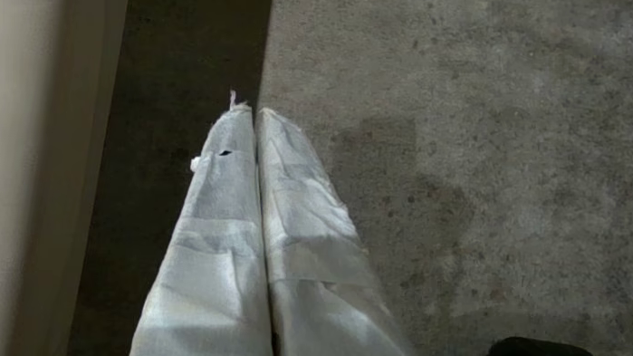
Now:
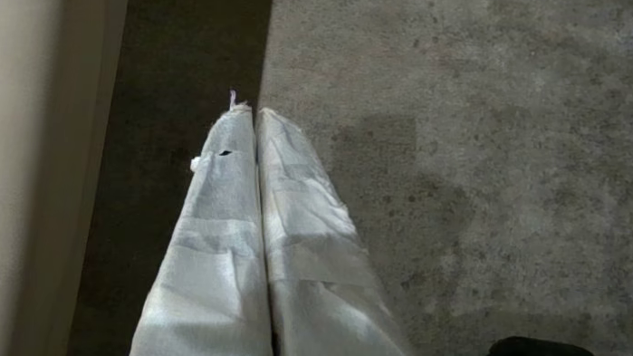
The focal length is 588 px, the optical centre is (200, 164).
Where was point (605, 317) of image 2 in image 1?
[604, 317]
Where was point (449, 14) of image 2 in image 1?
[448, 15]
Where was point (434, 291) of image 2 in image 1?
[433, 291]
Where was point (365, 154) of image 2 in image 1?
[364, 154]
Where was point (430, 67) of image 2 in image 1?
[429, 68]
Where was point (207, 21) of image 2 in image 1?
[207, 22]
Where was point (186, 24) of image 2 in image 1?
[186, 25]
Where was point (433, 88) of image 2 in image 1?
[432, 89]
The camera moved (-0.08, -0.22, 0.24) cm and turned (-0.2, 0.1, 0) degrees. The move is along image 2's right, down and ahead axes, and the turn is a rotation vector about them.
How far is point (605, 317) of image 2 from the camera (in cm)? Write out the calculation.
Match in image 1: (604, 317)
Lens distortion: small
Corrected for the turn = (604, 317) rotated by (0.2, -0.1, 0) degrees = (602, 315)
Disparity in x = 602 - 605 = -3 px, too small to triangulate
Estimated depth ≈ 60.3 cm
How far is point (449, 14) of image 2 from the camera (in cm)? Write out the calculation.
Match in image 1: (448, 15)
Lens distortion: small
Corrected for the turn = (448, 15) rotated by (0.2, -0.1, 0) degrees = (447, 13)
Disparity in x = 447 - 449 = -2 px, too small to triangulate
Estimated depth ≈ 61.1 cm
